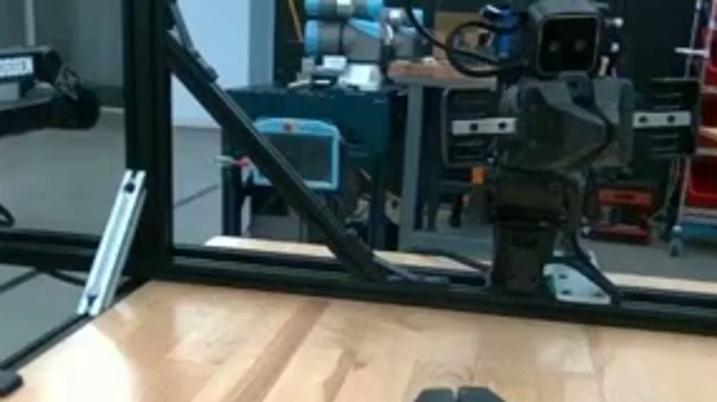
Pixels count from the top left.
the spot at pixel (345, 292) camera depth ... 77 cm
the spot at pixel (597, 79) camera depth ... 57 cm
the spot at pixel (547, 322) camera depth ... 73 cm
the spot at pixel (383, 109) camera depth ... 281 cm
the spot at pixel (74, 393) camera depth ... 54 cm
